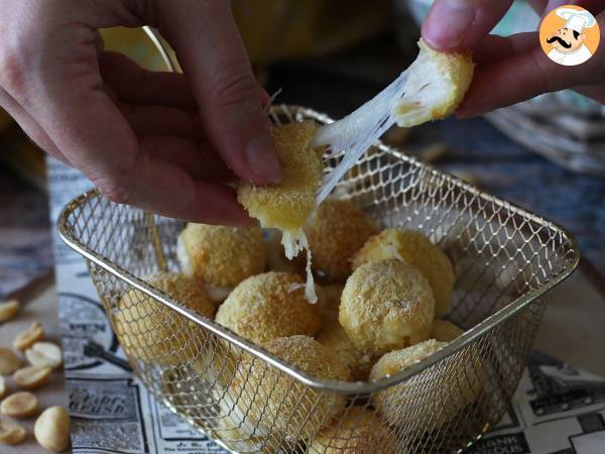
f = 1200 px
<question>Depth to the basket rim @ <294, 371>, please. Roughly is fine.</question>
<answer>It's about 36 centimetres away.</answer>
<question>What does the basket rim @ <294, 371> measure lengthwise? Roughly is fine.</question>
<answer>Probably 16 centimetres.</answer>
